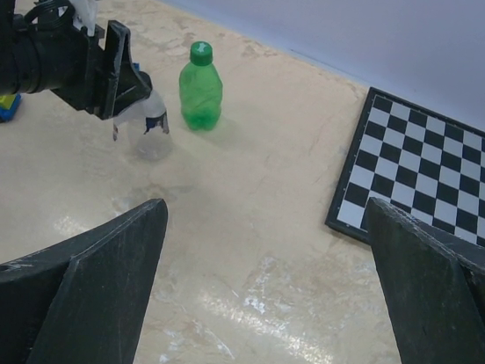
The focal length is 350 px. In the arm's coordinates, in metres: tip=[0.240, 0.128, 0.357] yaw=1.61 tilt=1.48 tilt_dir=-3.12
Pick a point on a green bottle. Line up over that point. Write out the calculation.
Green bottle: pixel (200, 82)
Where the gripper would land: (232, 332)
Gap right in the picture ≈ -0.068 m
Gap up in the picture ≈ 0.302 m
Picture right, in the arm's axes = (cos(yaw), sin(yaw)) = (cos(1.61), sin(1.61)) = (-0.039, 0.999)
Picture up, in the arm's axes = (-sin(yaw), cos(yaw)) = (-0.999, -0.039)
Move = gap right × picture right + gap up × picture up = -0.068 × (-0.039, 0.999) + 0.302 × (-0.999, -0.039) = (-0.299, -0.080) m
New position = tip + move = (0.240, 0.128) + (-0.299, -0.080) = (-0.059, 0.048) m
Length of the move = √((-0.299)² + (-0.080)²) = 0.310 m
Lined up to begin with (within 0.02 m)? 0.310 ≥ 0.02, so no
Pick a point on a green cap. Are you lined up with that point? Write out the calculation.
Green cap: pixel (200, 51)
Where the gripper would land: (232, 332)
Gap right in the picture ≈ -0.068 m
Gap up in the picture ≈ 0.314 m
Picture right, in the arm's axes = (cos(yaw), sin(yaw)) = (cos(1.61), sin(1.61)) = (-0.039, 0.999)
Picture up, in the arm's axes = (-sin(yaw), cos(yaw)) = (-0.999, -0.039)
Move = gap right × picture right + gap up × picture up = -0.068 × (-0.039, 0.999) + 0.314 × (-0.999, -0.039) = (-0.311, -0.080) m
New position = tip + move = (0.240, 0.128) + (-0.311, -0.080) = (-0.071, 0.048) m
Length of the move = √((-0.311)² + (-0.080)²) = 0.321 m
Lined up (within 0.02 m)? 0.321 ≥ 0.02, so no
